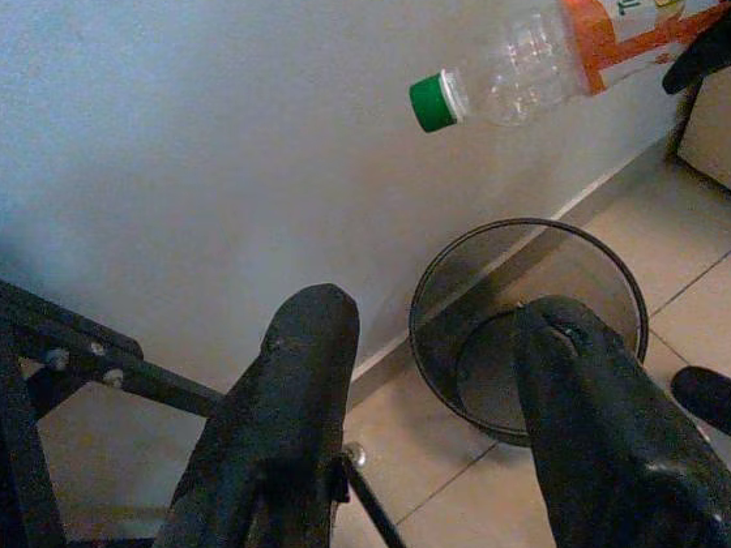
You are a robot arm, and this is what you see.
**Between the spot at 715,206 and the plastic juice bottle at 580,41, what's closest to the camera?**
the plastic juice bottle at 580,41

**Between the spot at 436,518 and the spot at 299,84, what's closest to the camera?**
the spot at 299,84

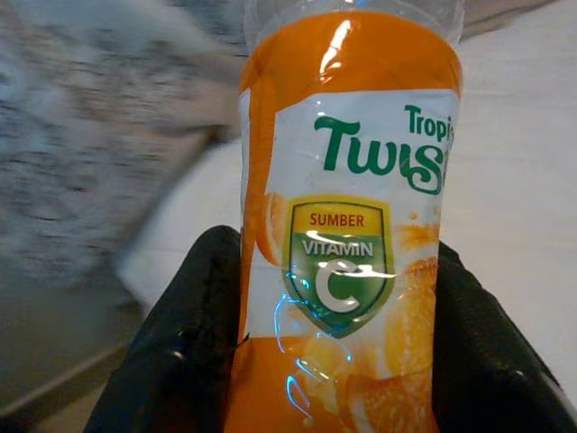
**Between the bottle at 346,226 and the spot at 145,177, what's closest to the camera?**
the bottle at 346,226

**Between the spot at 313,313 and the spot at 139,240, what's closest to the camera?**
the spot at 313,313

